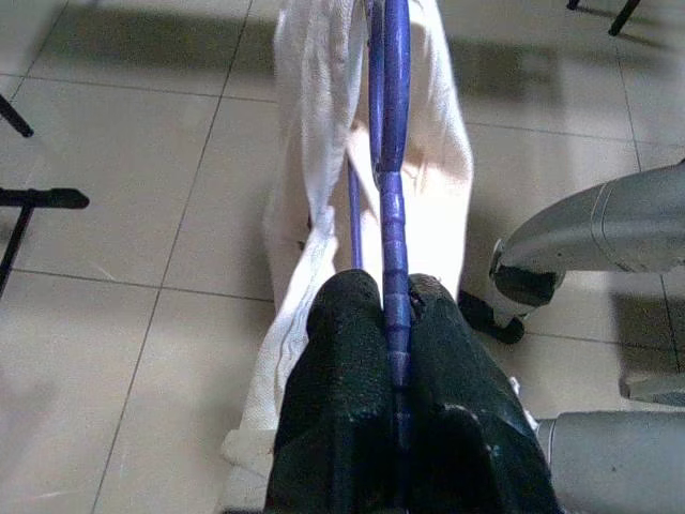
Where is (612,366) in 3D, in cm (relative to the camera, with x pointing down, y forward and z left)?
(21.0, 88.2, -54.8)

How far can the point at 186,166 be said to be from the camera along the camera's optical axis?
3.329 ft

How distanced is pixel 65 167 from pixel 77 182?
0.175 feet

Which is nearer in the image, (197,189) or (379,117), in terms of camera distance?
(379,117)

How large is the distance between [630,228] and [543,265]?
146 mm

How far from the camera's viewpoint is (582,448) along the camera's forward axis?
0.34m

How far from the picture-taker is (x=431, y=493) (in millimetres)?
62

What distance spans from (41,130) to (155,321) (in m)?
0.58

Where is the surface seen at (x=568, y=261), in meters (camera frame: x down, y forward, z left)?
(-0.002, 0.521, -0.271)

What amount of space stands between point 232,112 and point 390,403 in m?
1.12

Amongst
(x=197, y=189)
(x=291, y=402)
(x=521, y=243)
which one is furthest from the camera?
(x=197, y=189)

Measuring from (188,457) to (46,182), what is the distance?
700mm

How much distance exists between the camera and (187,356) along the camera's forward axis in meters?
0.86

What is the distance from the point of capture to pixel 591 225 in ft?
1.53

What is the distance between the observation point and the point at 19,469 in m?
0.78

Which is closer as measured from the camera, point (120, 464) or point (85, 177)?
point (120, 464)

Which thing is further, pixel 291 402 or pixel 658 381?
pixel 658 381

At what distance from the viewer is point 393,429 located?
6.3cm

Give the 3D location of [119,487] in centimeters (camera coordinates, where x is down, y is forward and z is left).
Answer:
(39.7, 77.1, 39.9)

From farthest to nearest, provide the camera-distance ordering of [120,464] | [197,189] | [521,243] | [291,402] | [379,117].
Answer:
[197,189] > [120,464] > [521,243] > [379,117] > [291,402]

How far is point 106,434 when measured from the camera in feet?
2.64

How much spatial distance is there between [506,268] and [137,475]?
726mm

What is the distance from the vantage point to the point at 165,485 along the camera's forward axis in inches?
30.42
